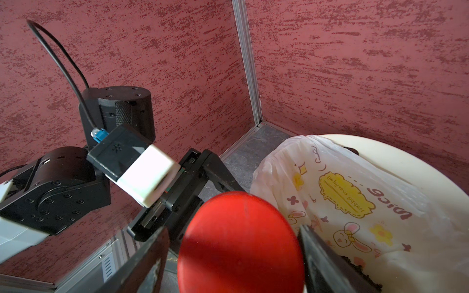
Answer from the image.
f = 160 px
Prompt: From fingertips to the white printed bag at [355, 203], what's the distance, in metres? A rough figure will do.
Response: Approximately 0.34 m

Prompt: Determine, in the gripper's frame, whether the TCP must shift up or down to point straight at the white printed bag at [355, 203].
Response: Down

